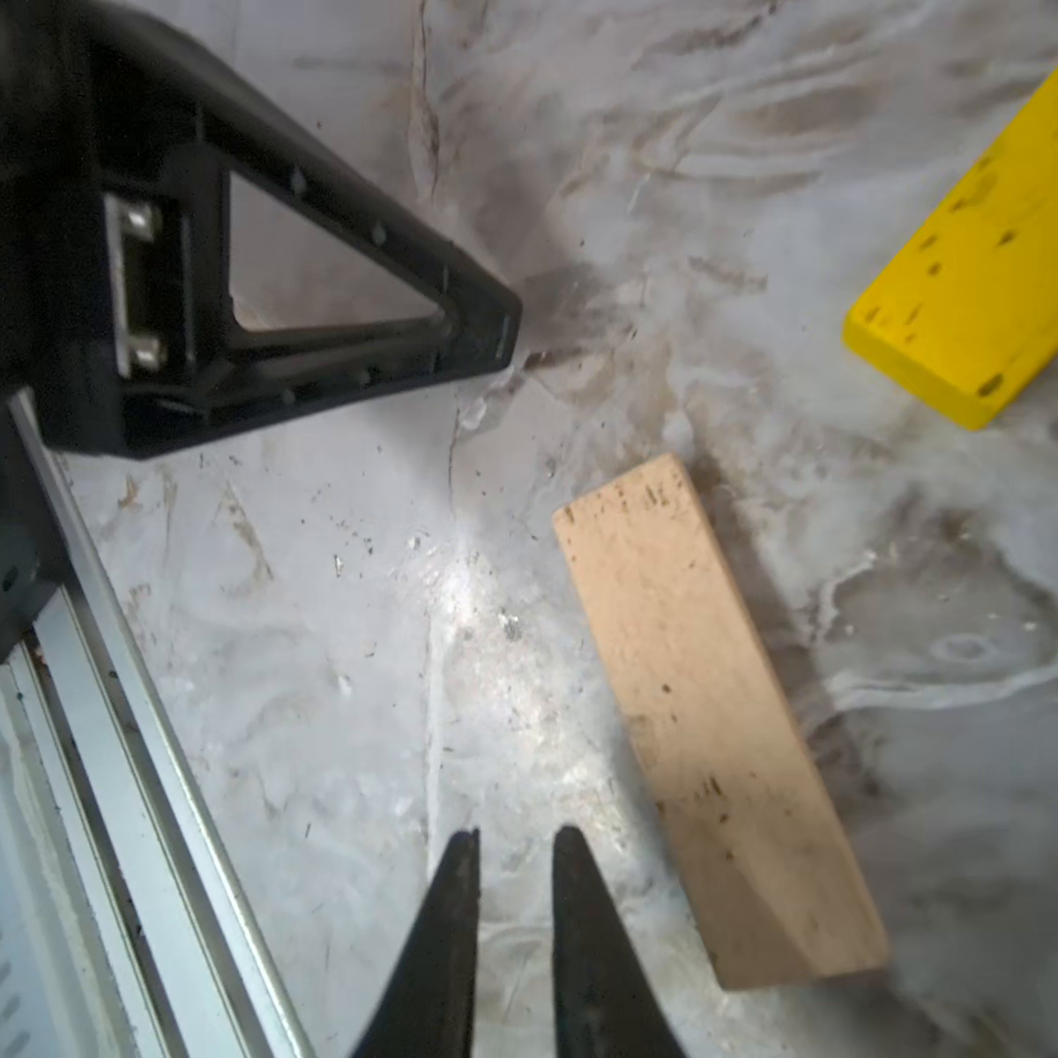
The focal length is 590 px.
<question>Determine whether the beige plank at pixel (786, 912) is narrower than 1 cm. (Y/N)</question>
<answer>N</answer>
